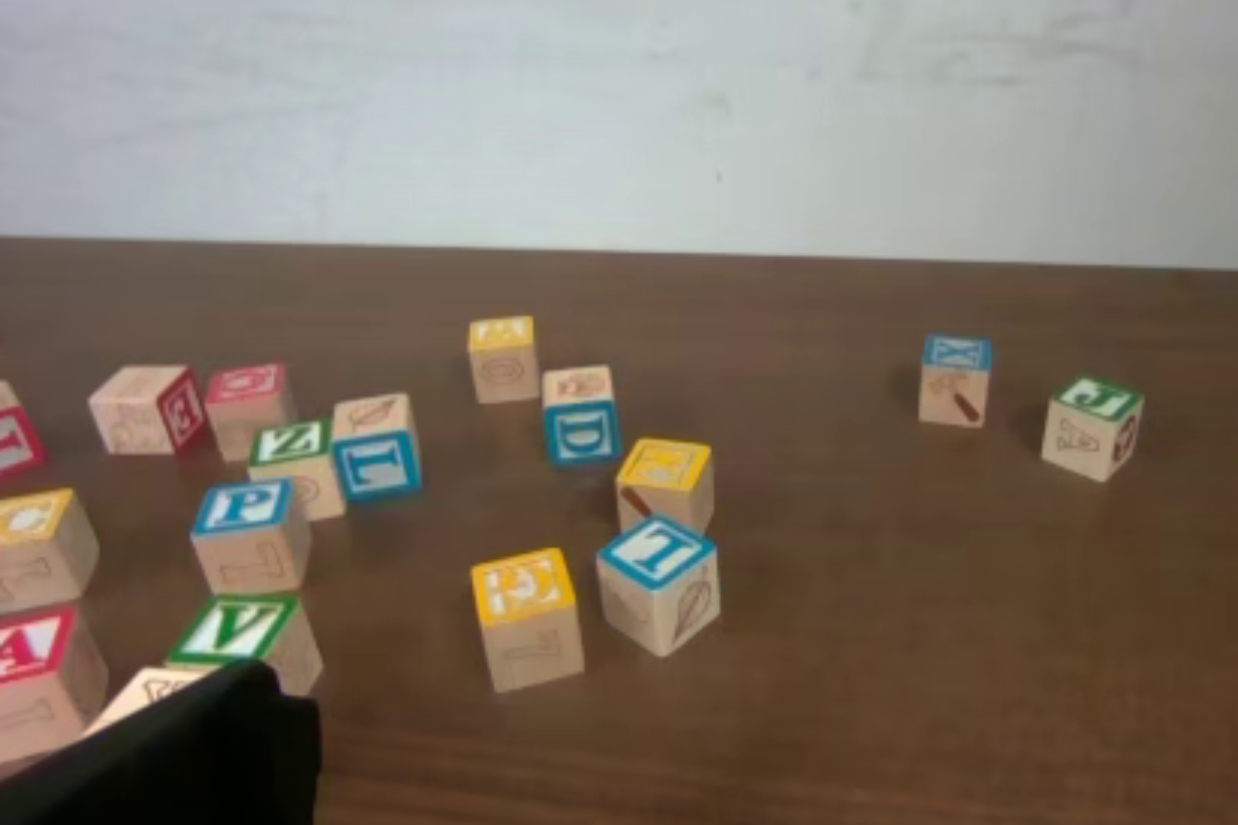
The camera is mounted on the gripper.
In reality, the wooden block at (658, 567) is 46 mm wide.
